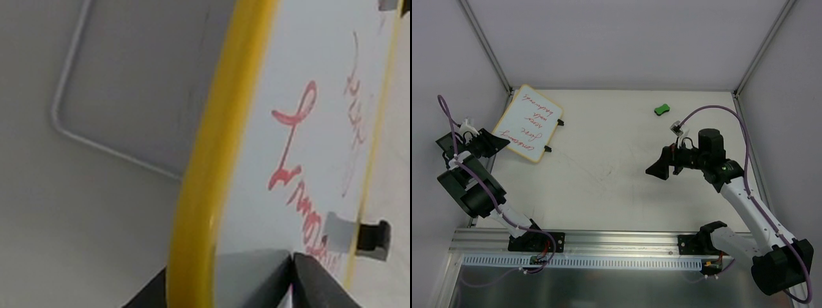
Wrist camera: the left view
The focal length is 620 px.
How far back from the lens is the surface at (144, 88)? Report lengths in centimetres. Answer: 26.4 centimetres
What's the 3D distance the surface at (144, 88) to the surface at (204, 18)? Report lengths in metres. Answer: 0.048 metres
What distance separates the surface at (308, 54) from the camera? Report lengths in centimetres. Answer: 13.4 centimetres
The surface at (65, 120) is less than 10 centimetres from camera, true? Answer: nope
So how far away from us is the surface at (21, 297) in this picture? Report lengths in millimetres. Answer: 223 millimetres
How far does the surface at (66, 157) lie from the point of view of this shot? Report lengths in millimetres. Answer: 240 millimetres
